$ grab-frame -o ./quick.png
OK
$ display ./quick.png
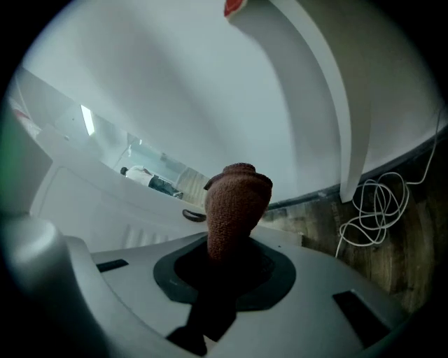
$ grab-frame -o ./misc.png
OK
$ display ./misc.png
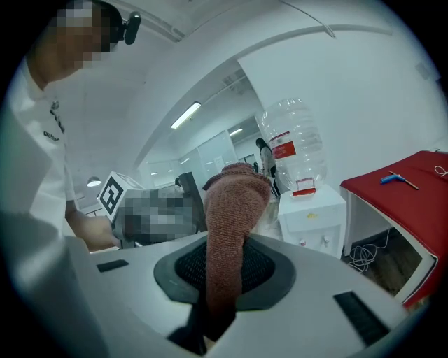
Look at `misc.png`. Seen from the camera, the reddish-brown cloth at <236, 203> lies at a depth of 7 centimeters.
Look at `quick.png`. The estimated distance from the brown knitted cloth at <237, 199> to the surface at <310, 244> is 60 centimeters.
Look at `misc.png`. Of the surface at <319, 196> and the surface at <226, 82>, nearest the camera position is the surface at <319, 196>.
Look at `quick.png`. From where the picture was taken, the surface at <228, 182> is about 9 centimeters away.
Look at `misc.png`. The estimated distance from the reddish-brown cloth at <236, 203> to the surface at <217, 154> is 332 centimeters.
